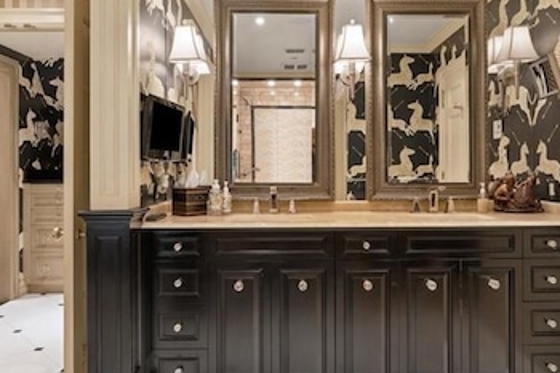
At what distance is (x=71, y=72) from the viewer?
229 centimetres

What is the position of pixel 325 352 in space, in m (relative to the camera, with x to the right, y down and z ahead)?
(0.25, 0.90, 2.47)

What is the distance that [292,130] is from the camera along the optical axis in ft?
9.96

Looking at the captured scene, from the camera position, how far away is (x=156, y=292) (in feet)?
8.11

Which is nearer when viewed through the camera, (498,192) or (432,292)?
(432,292)

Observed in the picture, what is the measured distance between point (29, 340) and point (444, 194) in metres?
3.29

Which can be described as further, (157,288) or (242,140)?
(242,140)

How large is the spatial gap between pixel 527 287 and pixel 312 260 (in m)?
1.19

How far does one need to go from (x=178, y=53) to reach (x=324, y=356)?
6.68ft

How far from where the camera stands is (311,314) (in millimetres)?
2461

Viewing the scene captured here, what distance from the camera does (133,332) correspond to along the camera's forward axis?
2.32 meters

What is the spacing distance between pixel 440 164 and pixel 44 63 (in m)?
4.18

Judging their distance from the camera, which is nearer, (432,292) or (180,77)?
(432,292)

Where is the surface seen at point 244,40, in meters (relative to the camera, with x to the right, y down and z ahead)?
(-0.24, -1.00, 3.04)

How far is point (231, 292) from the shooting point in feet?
8.07

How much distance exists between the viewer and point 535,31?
2.86 m

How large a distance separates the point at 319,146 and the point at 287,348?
130cm

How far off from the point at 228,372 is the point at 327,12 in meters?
2.33

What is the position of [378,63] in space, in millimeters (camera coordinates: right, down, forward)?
(671, -839, 3003)

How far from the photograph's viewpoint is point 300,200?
306 centimetres

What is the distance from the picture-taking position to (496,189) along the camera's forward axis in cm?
293
